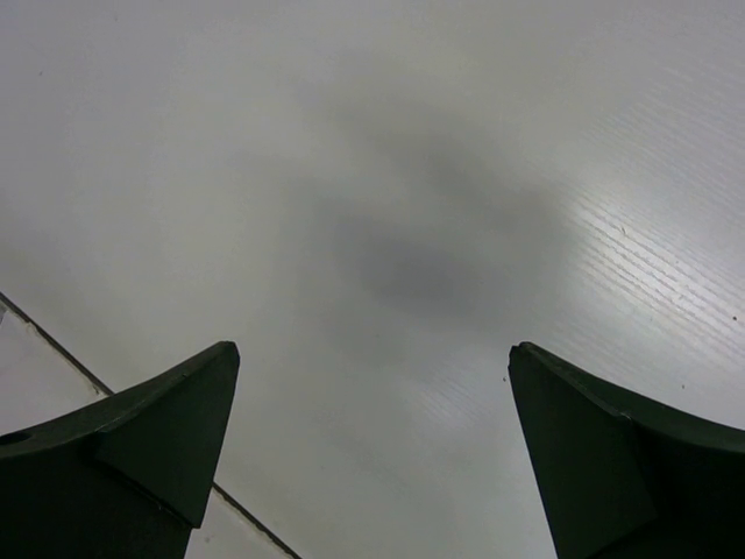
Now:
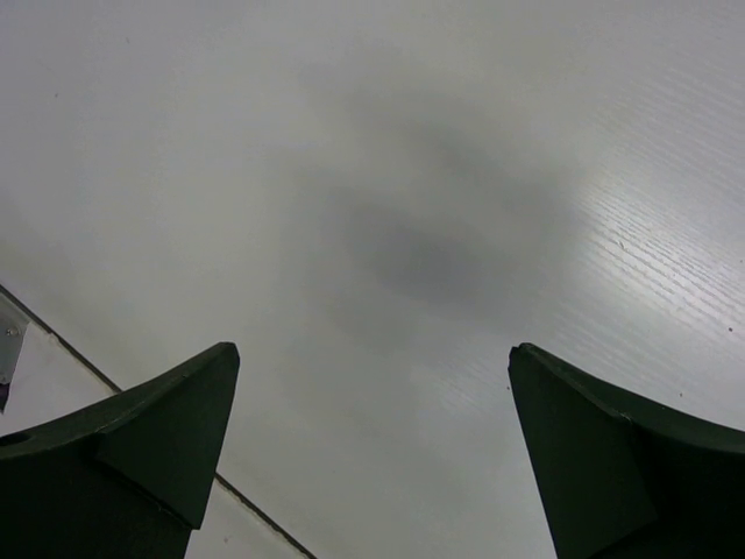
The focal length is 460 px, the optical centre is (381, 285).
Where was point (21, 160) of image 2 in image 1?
[5, 143]
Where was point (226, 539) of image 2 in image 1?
[208, 539]
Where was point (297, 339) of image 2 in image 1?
[288, 337]
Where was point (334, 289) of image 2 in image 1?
[327, 287]
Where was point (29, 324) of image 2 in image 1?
[6, 312]
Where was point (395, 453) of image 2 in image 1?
[383, 455]
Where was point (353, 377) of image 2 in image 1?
[343, 377]
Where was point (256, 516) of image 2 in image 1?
[240, 515]
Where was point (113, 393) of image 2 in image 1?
[96, 387]
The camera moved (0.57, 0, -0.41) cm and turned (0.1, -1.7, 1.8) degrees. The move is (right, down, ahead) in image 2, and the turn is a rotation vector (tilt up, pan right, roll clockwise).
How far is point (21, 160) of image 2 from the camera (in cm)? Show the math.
In image 1: (5, 143)
Lens distortion: small
Corrected for the turn = (5, 143) rotated by (-0.1, 1.7, -1.8) degrees = (23, 159)
Shift in x = 23 - 21 = 2 px, too small to triangulate
Estimated depth: about 42.6 cm
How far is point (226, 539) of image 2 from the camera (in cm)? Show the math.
In image 1: (208, 539)
Lens distortion: small
Corrected for the turn = (208, 539) rotated by (-0.1, 1.7, -1.8) degrees = (231, 542)
Shift in x = 231 - 226 = 5 px, too small to triangulate
Estimated depth: about 41.1 cm
